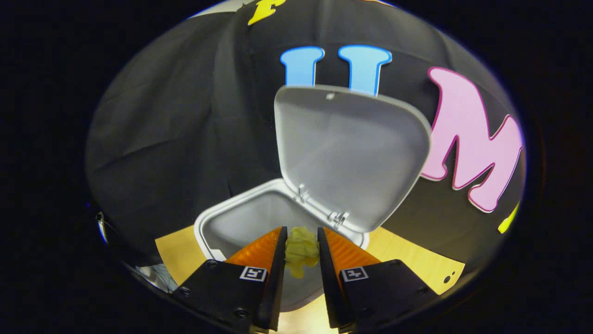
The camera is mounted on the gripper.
i need the depth for the point at column 365, row 256
[cm] Roughly is fine. Answer: Its depth is about 8 centimeters.
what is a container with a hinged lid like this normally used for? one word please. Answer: storage
Camera-to-yellow crumpled paper at column 301, row 253 range? [cm] Roughly is fine. Answer: That's 11 centimeters.
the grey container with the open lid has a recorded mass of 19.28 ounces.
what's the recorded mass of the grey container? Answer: 19.28 ounces
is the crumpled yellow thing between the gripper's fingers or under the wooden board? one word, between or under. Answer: between
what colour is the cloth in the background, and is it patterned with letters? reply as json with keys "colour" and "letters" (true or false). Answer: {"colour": "black", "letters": true}
